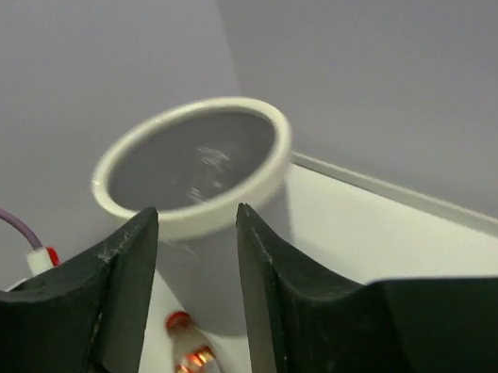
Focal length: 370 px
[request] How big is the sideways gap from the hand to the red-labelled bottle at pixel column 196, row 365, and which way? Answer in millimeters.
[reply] Close to 12 mm left.
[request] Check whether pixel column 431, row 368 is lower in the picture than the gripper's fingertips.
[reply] Yes.
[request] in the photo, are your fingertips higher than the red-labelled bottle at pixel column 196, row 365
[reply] Yes.
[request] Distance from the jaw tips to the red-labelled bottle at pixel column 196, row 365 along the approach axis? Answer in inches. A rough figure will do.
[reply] Something like 1 in.
